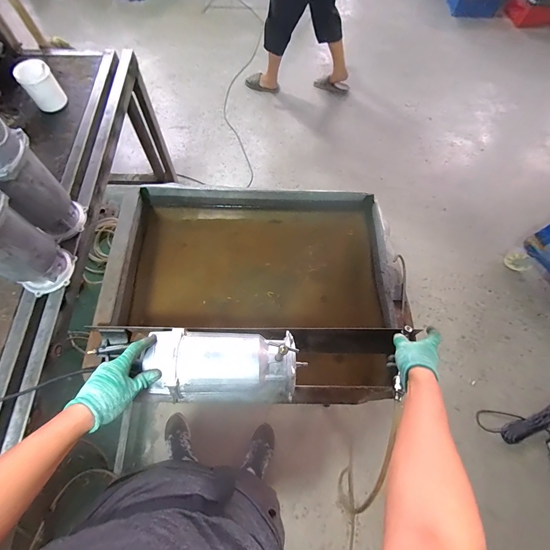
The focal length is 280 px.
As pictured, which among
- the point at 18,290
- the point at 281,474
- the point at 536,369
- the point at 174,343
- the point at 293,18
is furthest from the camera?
the point at 293,18

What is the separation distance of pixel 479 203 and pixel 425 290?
805mm

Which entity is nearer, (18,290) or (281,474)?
(18,290)

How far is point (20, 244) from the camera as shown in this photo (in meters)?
0.555

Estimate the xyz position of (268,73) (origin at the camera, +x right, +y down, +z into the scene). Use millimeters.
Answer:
(-59, -1526, 2239)

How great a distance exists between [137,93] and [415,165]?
1.806m

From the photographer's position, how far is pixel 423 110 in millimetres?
2298

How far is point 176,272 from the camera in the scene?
2.898 ft

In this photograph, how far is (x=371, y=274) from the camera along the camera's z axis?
826mm

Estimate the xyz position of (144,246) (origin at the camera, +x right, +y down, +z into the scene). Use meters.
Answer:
(-0.407, -0.086, 0.872)

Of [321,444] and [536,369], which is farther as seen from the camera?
[536,369]

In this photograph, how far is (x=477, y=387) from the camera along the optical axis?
1.453 meters

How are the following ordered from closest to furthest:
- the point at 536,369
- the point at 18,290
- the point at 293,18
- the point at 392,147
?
the point at 18,290, the point at 536,369, the point at 293,18, the point at 392,147

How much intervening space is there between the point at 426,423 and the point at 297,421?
3.428ft

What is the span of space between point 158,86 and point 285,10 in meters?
1.064

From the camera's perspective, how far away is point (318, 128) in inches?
85.99

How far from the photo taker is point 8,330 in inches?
25.43

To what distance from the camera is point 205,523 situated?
0.343m

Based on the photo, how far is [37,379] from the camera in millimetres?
609

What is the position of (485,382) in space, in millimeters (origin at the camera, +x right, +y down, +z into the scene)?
(1066, 555, 1466)

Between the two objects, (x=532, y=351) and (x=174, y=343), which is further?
(x=532, y=351)

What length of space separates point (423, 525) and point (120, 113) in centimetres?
127.6

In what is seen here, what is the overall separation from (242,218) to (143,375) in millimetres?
597
